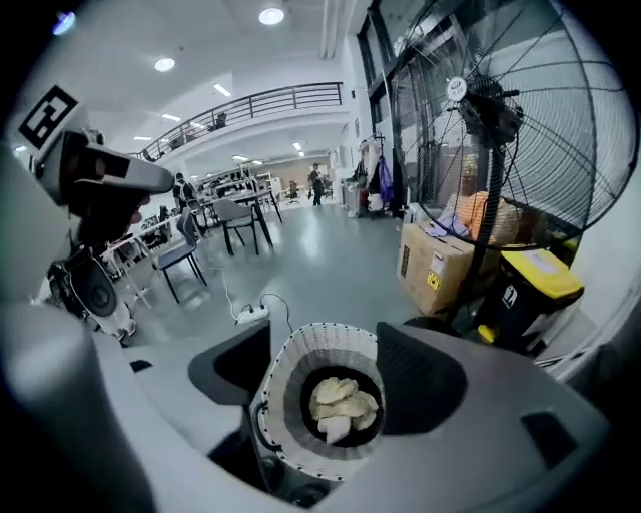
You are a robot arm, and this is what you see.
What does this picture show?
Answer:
A fisheye view of a large indoor workspace with a pale basket holding cloth-like items between dark gripper fingers, a big fan on the right, and tables and chairs further back.
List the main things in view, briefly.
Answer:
Basket, large fan, cardboard box, yellow-lidded bin, chairs, tables, power strip, hanging clothes, people, balcony railing.
Is it more than 0.33 metres from the camera to the basket at (300,346)?
Answer:
yep
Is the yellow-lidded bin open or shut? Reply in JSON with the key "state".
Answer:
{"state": "shut"}
